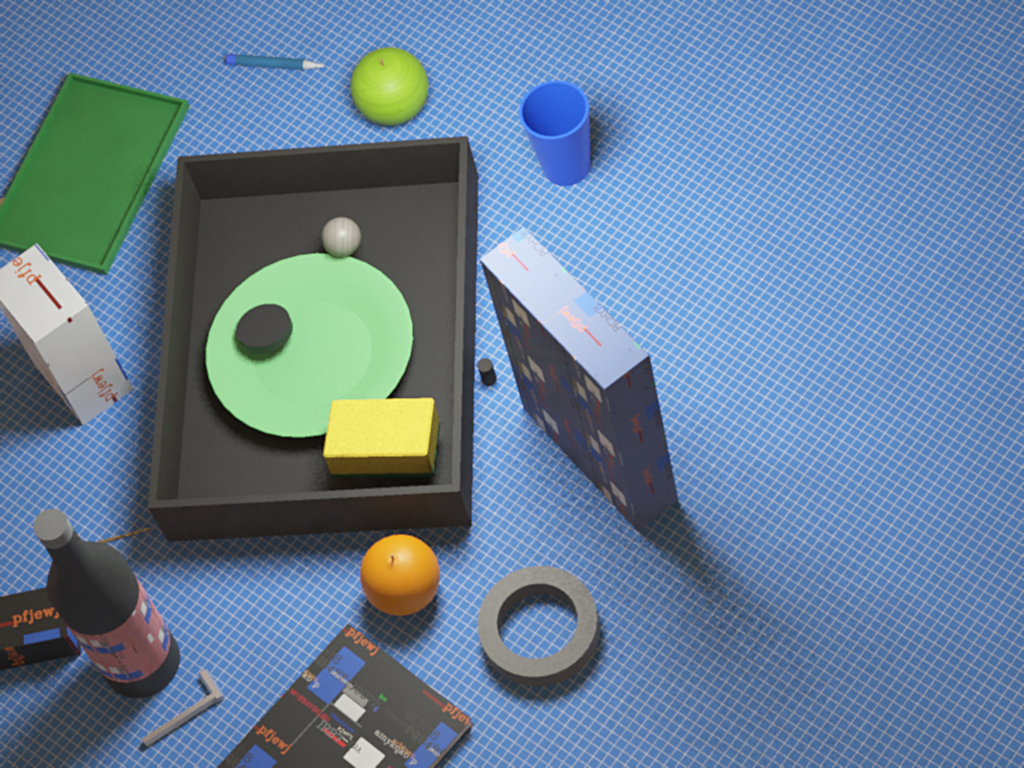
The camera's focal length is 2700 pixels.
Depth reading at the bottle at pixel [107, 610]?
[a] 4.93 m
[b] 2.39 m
[b] 2.39 m
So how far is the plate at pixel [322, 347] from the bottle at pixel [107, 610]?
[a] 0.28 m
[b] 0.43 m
[b] 0.43 m
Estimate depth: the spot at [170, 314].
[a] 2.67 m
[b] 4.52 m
[a] 2.67 m
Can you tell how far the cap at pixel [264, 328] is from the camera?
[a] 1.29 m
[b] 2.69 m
[b] 2.69 m
